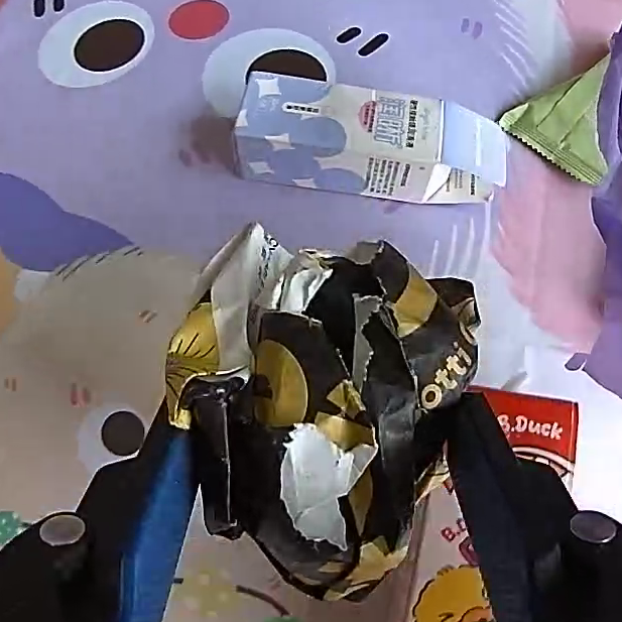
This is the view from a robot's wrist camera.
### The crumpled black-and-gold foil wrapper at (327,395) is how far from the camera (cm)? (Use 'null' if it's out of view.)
9.9 cm.

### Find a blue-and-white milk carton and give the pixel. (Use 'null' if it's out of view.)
(357,148)

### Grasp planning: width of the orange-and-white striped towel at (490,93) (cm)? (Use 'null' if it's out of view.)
null

